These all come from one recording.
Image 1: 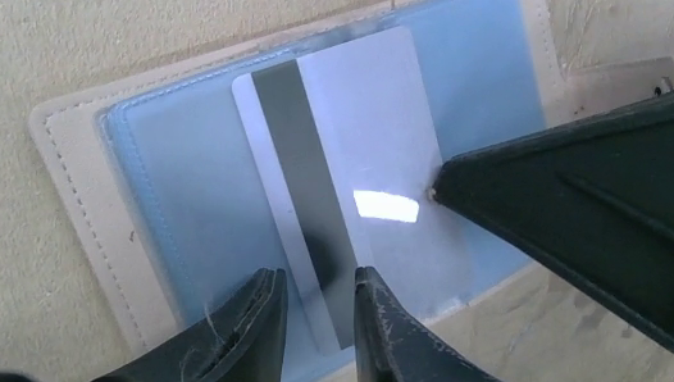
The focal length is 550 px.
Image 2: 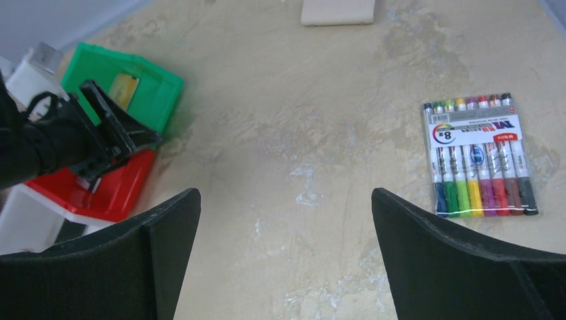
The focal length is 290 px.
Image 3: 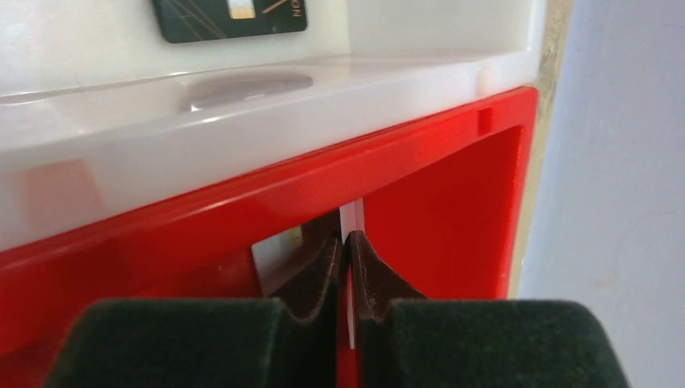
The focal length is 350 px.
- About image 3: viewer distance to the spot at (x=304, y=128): 6.3 cm
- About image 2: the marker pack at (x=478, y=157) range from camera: 32.7 cm
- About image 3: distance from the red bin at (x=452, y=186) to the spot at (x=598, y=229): 31.5 cm
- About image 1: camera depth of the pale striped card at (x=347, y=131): 16.4 cm
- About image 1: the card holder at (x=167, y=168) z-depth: 14.5 cm
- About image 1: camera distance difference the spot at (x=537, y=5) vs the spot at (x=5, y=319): 5.4 cm
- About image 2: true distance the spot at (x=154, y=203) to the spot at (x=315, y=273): 27.4 cm
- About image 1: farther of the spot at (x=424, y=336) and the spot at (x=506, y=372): the spot at (x=506, y=372)
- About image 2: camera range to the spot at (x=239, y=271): 39.9 cm
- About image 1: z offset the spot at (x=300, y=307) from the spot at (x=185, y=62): 2.2 cm
